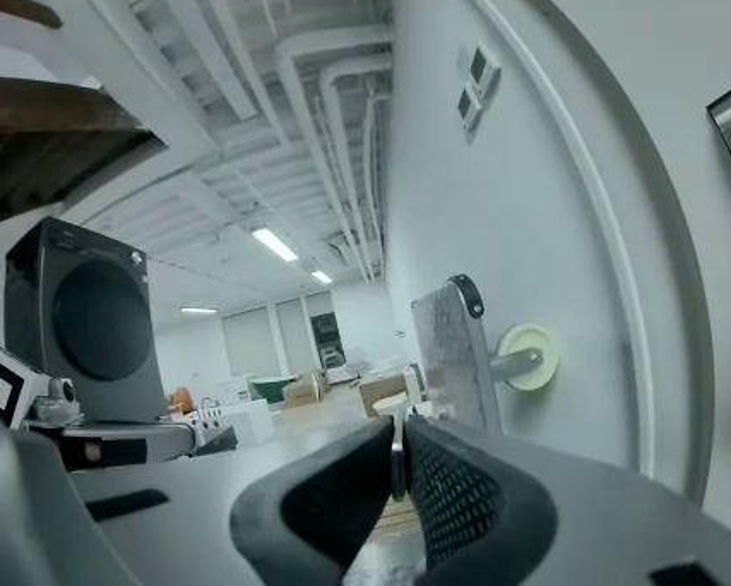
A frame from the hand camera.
Where along the depth axis is the key seen at [396, 461], counting from the camera? Answer in a sentence. Answer: From the lens, the key seen at [396, 461] is about 9.6 centimeters away.
Where along the depth axis is the spot at [454, 328], counting from the camera? Answer in a sentence. Answer: From the lens, the spot at [454, 328] is about 42.2 centimeters away.
Where along the depth axis is the spot at [264, 187], counting from the camera? Answer in a sentence. Answer: From the lens, the spot at [264, 187] is about 233.4 centimeters away.
Where along the depth axis is the spot at [184, 400], counting from the camera? Answer in a sentence. Answer: From the lens, the spot at [184, 400] is about 472.3 centimeters away.
